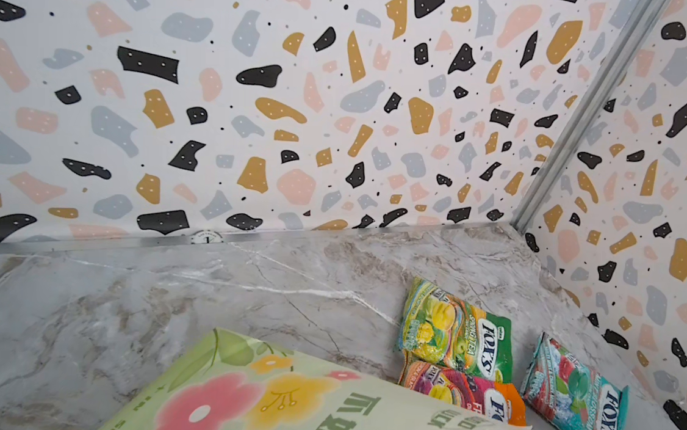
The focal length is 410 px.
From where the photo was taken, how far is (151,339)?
45.0cm

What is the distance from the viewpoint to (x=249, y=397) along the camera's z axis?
244 mm

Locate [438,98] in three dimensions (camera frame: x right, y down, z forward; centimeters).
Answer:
(14.3, -15.8, 59.8)

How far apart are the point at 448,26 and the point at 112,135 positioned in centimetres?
40.8

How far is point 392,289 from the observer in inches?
23.02

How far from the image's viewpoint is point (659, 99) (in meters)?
0.598

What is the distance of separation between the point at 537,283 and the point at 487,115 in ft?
0.950

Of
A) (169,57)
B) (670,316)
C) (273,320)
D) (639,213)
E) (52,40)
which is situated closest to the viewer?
(52,40)

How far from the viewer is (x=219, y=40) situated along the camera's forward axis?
467 millimetres

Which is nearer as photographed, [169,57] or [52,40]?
[52,40]

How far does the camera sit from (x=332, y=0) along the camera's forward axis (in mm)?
478

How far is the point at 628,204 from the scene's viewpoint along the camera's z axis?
63.8cm

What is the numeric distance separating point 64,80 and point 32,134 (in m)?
0.063

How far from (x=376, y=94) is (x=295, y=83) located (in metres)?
0.109

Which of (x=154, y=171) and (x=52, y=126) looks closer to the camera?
(x=52, y=126)

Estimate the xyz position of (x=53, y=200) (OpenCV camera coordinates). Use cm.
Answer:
(-30.6, -1.2, 50.9)

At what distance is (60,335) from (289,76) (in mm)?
341

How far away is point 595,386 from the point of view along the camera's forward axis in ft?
1.629

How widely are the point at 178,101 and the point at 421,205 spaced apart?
1.320 feet

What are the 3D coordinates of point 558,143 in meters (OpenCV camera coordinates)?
(0.413, -0.127, 0.736)

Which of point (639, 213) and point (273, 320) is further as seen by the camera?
point (639, 213)

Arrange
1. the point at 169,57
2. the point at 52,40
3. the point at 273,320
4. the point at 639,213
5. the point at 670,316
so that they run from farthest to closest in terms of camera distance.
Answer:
1. the point at 639,213
2. the point at 670,316
3. the point at 273,320
4. the point at 169,57
5. the point at 52,40

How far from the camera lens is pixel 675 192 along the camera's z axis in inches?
22.56
